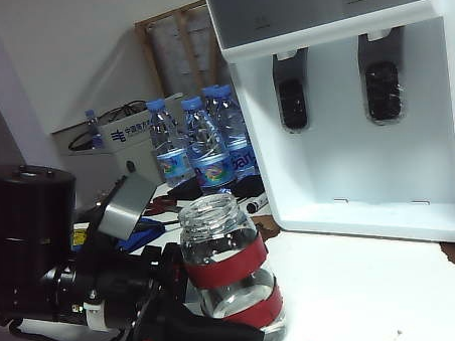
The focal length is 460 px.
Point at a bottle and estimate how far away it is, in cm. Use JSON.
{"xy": [210, 161], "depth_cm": 76.6}
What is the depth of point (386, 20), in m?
0.376
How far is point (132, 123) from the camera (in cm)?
201.1
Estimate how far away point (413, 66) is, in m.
0.413
